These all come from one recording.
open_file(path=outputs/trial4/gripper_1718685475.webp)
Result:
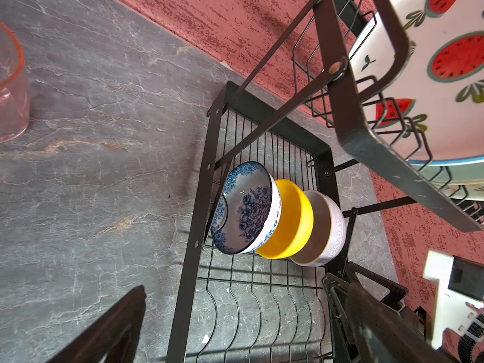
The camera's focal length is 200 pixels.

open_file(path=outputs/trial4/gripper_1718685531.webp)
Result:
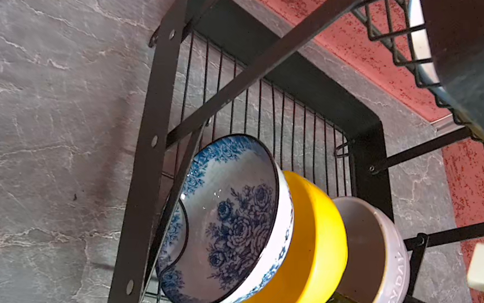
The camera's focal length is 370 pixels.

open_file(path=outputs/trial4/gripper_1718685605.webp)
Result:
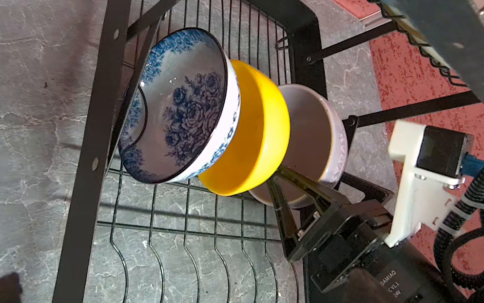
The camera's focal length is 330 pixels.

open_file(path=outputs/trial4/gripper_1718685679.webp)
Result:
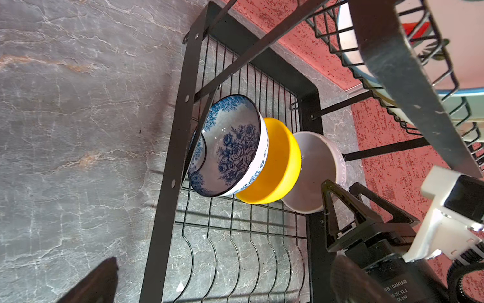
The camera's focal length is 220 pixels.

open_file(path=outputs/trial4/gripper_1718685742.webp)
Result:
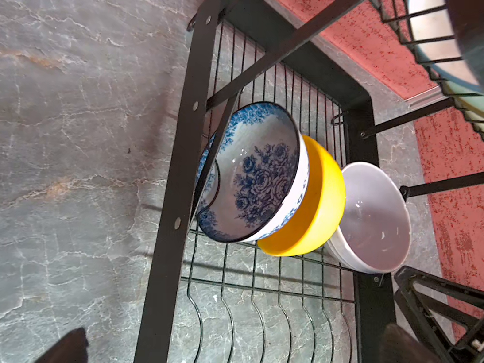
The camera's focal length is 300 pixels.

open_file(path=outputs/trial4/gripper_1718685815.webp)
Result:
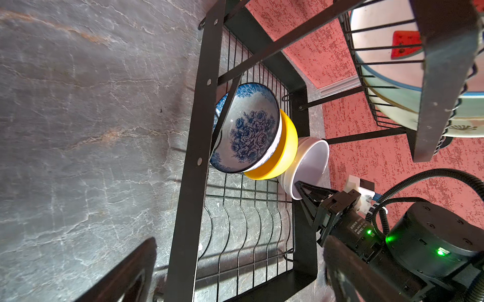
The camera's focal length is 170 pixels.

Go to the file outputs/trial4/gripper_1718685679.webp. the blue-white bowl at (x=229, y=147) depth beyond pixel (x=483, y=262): 0.101 metres
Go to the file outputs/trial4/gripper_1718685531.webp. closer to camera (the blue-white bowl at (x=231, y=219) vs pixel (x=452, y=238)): the blue-white bowl at (x=231, y=219)
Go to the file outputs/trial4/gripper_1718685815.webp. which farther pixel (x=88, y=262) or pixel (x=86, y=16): pixel (x=86, y=16)
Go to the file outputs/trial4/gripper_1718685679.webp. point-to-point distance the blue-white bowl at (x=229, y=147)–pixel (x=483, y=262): 0.257 metres
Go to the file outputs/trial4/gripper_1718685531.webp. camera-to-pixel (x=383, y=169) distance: 0.441 metres
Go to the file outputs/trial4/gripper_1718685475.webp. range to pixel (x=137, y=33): 0.353 metres
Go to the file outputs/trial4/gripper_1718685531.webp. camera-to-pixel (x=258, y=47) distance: 0.395 metres
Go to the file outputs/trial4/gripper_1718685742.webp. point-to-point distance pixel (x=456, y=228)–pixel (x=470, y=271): 0.089 metres
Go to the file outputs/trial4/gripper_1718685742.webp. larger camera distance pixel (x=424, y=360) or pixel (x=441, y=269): pixel (x=441, y=269)
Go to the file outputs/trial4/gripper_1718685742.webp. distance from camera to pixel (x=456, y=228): 0.695 metres
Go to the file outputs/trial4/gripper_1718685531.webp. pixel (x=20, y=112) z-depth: 0.266 metres
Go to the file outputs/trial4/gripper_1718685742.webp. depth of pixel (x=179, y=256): 0.195 metres
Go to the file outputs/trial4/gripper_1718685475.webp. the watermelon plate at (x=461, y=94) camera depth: 0.151 metres
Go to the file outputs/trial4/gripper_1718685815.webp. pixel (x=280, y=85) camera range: 0.427 metres
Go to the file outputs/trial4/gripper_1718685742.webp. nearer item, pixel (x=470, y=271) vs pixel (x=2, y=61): pixel (x=2, y=61)
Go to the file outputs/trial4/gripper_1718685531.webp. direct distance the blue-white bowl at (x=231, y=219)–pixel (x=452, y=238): 0.208 metres
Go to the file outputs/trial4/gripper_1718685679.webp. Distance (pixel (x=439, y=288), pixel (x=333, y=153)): 0.157 metres
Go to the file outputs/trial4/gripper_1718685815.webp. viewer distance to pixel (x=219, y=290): 0.244 metres
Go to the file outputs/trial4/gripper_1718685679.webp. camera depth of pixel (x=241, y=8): 0.491 metres
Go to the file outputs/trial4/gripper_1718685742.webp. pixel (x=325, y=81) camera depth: 0.430 metres
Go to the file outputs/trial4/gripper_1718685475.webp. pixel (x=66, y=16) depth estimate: 0.294 metres
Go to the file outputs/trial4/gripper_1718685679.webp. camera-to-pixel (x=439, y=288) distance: 0.222 metres
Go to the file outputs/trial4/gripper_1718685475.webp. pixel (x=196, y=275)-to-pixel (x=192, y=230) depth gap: 0.051 metres
